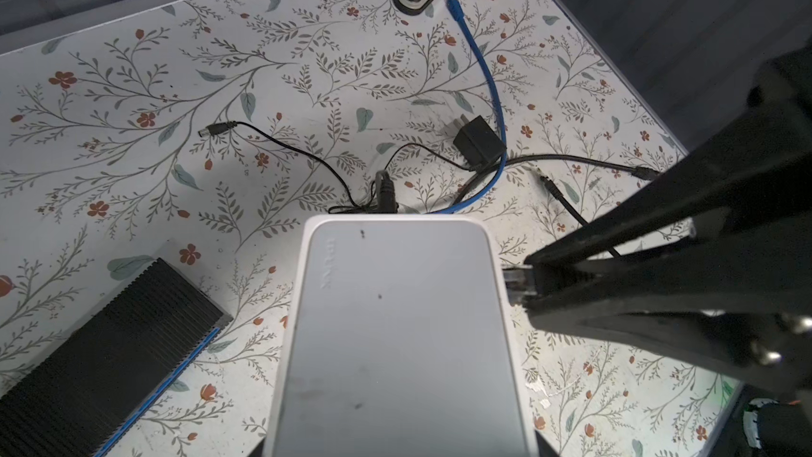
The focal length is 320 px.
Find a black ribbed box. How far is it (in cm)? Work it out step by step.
Position in the image: (62, 416)
Edge pixels: (65, 340), (142, 412)
Size in pixels = sqrt((142 - 65)^2 + (412 - 340)^2) = 105 px
Physical size ≈ 7.0 cm
Depth = focal length * physical size / size in pixels = 320 * 7.0 / 105 = 21.3 cm
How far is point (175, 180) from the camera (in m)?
0.292
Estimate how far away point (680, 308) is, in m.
0.086
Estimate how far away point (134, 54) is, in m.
0.313
